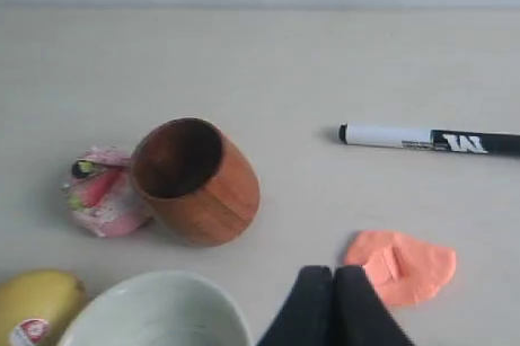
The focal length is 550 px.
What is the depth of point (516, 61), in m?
0.444
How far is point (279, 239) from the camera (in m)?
0.405
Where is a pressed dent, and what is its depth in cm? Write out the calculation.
Location: (403, 265)
Endpoints: (344, 254), (444, 285)
Size in the image = √((444 − 344)² + (285 − 254)²) = 105 px
True size ≈ 7.1 cm
Depth = focal length × true size / size in the image = 550 × 7.1 / 105 = 37.2 cm
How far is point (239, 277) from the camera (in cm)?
39.6
